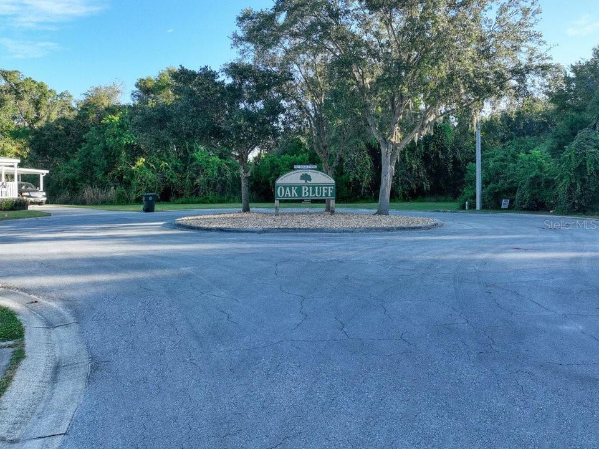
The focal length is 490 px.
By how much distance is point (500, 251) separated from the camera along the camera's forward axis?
38.8 ft

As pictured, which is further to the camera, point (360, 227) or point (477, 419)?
point (360, 227)

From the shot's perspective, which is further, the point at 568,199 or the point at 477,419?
the point at 568,199

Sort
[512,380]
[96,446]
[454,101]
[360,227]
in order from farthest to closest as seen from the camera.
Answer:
[454,101] → [360,227] → [512,380] → [96,446]

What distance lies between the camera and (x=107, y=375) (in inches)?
175

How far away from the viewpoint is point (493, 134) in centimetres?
3569

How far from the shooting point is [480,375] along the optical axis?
4355 millimetres

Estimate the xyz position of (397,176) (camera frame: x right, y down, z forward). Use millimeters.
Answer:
(8615, -4253, 42750)

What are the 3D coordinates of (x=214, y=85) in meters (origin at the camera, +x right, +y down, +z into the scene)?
(-4.01, -6.59, 22.97)

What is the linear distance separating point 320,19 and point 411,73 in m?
4.35

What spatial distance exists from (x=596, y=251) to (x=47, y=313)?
11873 millimetres

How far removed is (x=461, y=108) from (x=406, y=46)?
413 cm

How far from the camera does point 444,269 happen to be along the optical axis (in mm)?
9477

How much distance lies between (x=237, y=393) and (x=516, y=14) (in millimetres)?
20918

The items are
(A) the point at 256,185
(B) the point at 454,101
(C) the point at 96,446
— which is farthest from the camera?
(A) the point at 256,185

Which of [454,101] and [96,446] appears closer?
[96,446]

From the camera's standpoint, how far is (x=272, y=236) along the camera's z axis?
1603cm

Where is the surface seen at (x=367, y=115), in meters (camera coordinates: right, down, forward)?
(3.07, -4.91, 21.94)

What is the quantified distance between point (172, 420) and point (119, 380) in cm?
96

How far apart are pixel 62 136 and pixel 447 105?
146ft

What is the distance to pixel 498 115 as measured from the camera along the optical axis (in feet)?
74.8

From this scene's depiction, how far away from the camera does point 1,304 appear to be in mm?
6660

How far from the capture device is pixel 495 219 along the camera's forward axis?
23.2 metres
